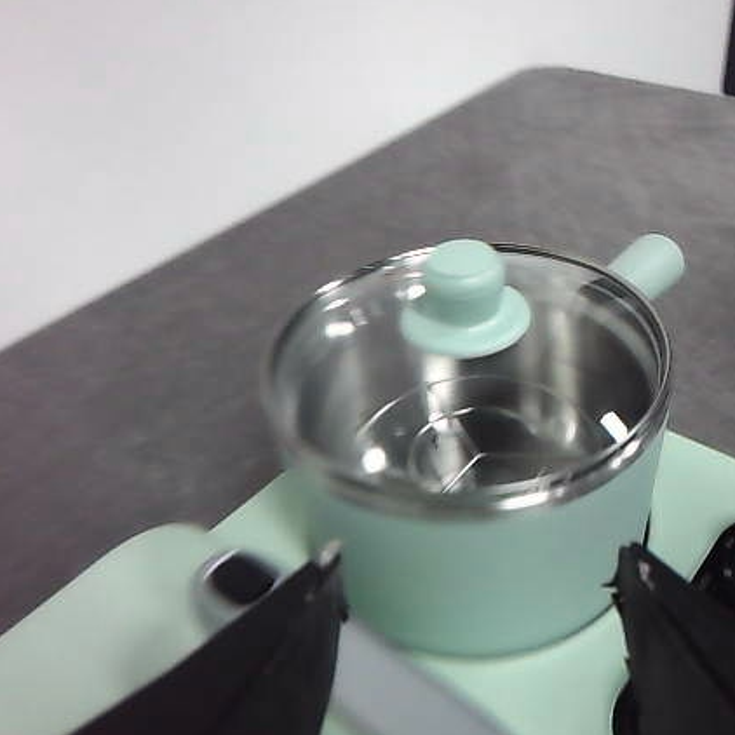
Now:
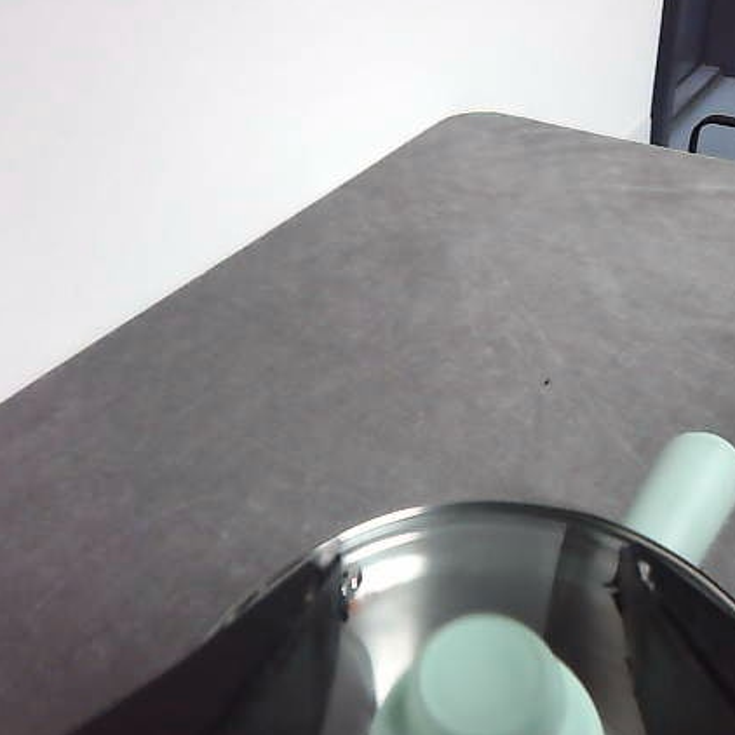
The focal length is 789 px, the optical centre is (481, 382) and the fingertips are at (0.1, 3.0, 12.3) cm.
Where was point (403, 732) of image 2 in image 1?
[421, 303]
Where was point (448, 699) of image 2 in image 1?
[442, 266]
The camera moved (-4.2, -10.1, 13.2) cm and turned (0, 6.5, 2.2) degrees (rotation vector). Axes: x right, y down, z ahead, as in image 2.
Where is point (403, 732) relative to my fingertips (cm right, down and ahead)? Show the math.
Same point in image 1: (421, 303)
Lens distortion: small
Corrected for the turn = (421, 303) rotated by (0, -6.5, -2.2) degrees = (327, 306)
Parallax in y = 306 − 732 = -426 px
Pixels from centre = 306 − 382 = -76 px
Depth = (focal length × move down − pixels from centre × move ahead) ÷ parallax = (789 × (-10.1) − (-76) × 13.2) ÷ (-426) = (-7968.9 − (-1003.2)) ÷ (-426) = -6965.7 ÷ (-426) = 16.4 cm
Right of the camera = (x − centre x) × depth ÷ focal length = (403 − 481) × 16.4 ÷ 789 = -1.6 cm
Down from the camera = (y − centre y) × depth ÷ focal length = (732 − 382) × 16.4 ÷ 789 = 7.3 cm
Offset = (right, down, depth) − fingertips = (-1.6, 7.3, 16.4) − (0.1, 3.0, 12.3) = (-1.7, 4.3, 4.1) cm
Would closing now pinch that exact spot? no
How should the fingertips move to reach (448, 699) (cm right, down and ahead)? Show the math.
Same point in image 1: (442, 266)
Lens distortion: small
Corrected for the turn = (442, 266) rotated by (0, -6.5, -2.2) degrees = (347, 268)
Parallax in y = 268 − 699 = -431 px
Pixels from centre = 268 − 382 = -114 px
Depth = (focal length × move down − pixels from centre × move ahead) ÷ parallax = (789 × (-10.1) − (-114) × 13.2) ÷ (-431) = (-7968.9 − (-1504.8)) ÷ (-431) = -6464.1 ÷ (-431) = 15.0 cm
Right of the camera = (x − centre x) × depth ÷ focal length = (448 − 481) × 15.0 ÷ 789 = -0.6 cm
Down from the camera = (y − centre y) × depth ÷ focal length = (699 − 382) × 15.0 ÷ 789 = 6.0 cm
Offset = (right, down, depth) − fingertips = (-0.6, 6.0, 15.0) − (0.1, 3.0, 12.3) = (-0.7, 3.0, 2.7) cm
Would closing now pinch that exact spot? no
